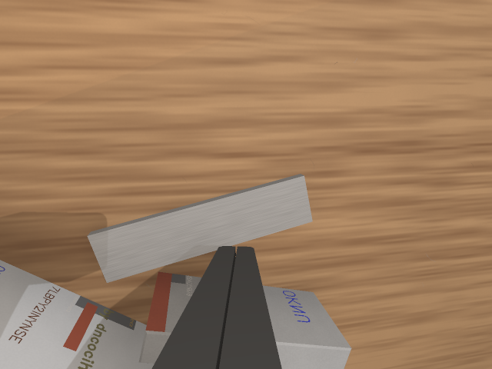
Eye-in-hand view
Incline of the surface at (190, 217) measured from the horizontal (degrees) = 0
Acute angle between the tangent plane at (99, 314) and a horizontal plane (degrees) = 90
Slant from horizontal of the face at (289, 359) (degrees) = 0
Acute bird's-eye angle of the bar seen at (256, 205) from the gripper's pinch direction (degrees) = 13
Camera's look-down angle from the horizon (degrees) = 73
